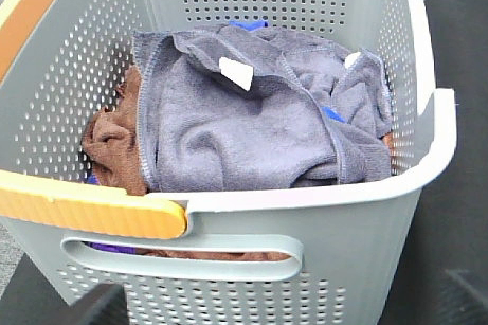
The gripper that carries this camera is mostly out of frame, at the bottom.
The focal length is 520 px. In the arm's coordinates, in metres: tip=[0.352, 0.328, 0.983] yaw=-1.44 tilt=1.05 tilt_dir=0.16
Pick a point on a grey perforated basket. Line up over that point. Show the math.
Grey perforated basket: pixel (258, 295)
Going straight down, the gripper lands: below the picture
Error right in the picture ≈ -0.014 m
Error up in the picture ≈ 0.084 m
Picture right, in the arm's axes = (cos(yaw), sin(yaw)) = (cos(-1.44), sin(-1.44)) = (0.130, -0.991)
Picture up, in the arm's axes = (-sin(yaw), cos(yaw)) = (0.991, 0.130)
Move = error right * picture right + error up * picture up = -0.014 * (0.130, -0.991) + 0.084 * (0.991, 0.130) = (0.081, 0.025) m
Goal = tip + move = (0.352, 0.328) + (0.081, 0.025) = (0.433, 0.353) m
Length of the move = sqrt(0.081^2 + 0.025^2) = 0.085 m
Lined up before the move (within 0.02 m)? 0.085 >= 0.02, so no
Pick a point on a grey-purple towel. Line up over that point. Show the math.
Grey-purple towel: pixel (248, 115)
Going straight down, the gripper lands: below the picture
Error right in the picture ≈ -0.030 m
Error up in the picture ≈ 0.265 m
Picture right, in the arm's axes = (cos(yaw), sin(yaw)) = (cos(-1.44), sin(-1.44)) = (0.130, -0.991)
Picture up, in the arm's axes = (-sin(yaw), cos(yaw)) = (0.991, 0.130)
Move = error right * picture right + error up * picture up = -0.030 * (0.130, -0.991) + 0.265 * (0.991, 0.130) = (0.259, 0.064) m
Goal = tip + move = (0.352, 0.328) + (0.259, 0.064) = (0.611, 0.392) m
Length of the move = sqrt(0.259^2 + 0.064^2) = 0.267 m
Lined up before the move (within 0.02 m)? 0.267 >= 0.02, so no
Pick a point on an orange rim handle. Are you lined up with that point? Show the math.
Orange rim handle: pixel (35, 191)
Going straight down, the gripper lands: below the picture
Error right in the picture ≈ -0.106 m
Error up in the picture ≈ 0.087 m
Picture right, in the arm's axes = (cos(yaw), sin(yaw)) = (cos(-1.44), sin(-1.44)) = (0.130, -0.991)
Picture up, in the arm's axes = (-sin(yaw), cos(yaw)) = (0.991, 0.130)
Move = error right * picture right + error up * picture up = -0.106 * (0.130, -0.991) + 0.087 * (0.991, 0.130) = (0.072, 0.116) m
Goal = tip + move = (0.352, 0.328) + (0.072, 0.116) = (0.424, 0.444) m
Length of the move = sqrt(0.072^2 + 0.116^2) = 0.137 m
Lined up (within 0.02 m)? 0.137 >= 0.02, so no
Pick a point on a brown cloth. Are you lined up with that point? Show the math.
Brown cloth: pixel (110, 138)
Going straight down, the gripper lands: below the picture
Error right in the picture ≈ -0.135 m
Error up in the picture ≈ 0.232 m
Picture right, in the arm's axes = (cos(yaw), sin(yaw)) = (cos(-1.44), sin(-1.44)) = (0.130, -0.991)
Picture up, in the arm's axes = (-sin(yaw), cos(yaw)) = (0.991, 0.130)
Move = error right * picture right + error up * picture up = -0.135 * (0.130, -0.991) + 0.232 * (0.991, 0.130) = (0.212, 0.164) m
Goal = tip + move = (0.352, 0.328) + (0.212, 0.164) = (0.564, 0.492) m
Length of the move = sqrt(0.212^2 + 0.164^2) = 0.268 m
Lined up (within 0.02 m)? 0.268 >= 0.02, so no
